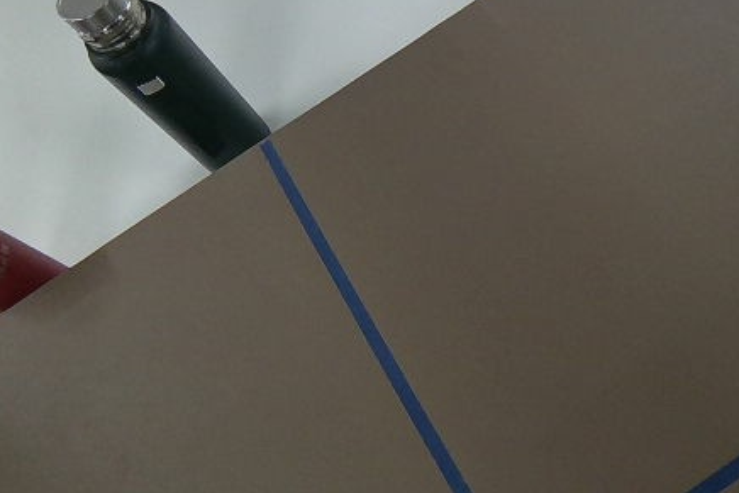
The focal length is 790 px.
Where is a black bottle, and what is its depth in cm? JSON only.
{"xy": [138, 46], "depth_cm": 60.1}
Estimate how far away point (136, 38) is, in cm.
59.9
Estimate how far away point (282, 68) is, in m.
0.80
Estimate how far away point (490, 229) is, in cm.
55.5
